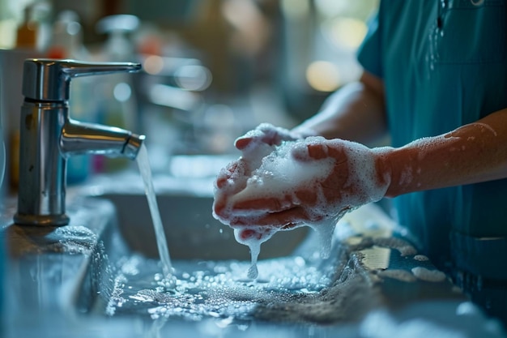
how long is the soap dispenser bottle at (117, 83) actually, not in the image
Use meters.
0.21

